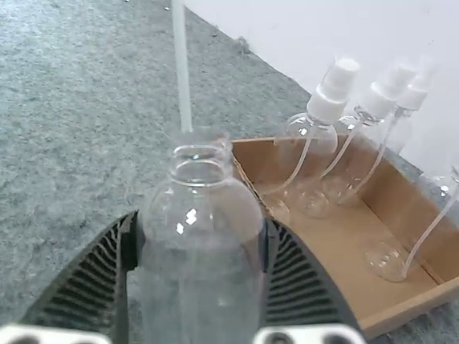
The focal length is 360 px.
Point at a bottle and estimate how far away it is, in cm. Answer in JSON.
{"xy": [201, 220], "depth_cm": 11.7}
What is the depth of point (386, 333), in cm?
26.7
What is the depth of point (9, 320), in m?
0.203
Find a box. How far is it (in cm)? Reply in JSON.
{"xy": [435, 269], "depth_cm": 31.7}
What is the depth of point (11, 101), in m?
0.344
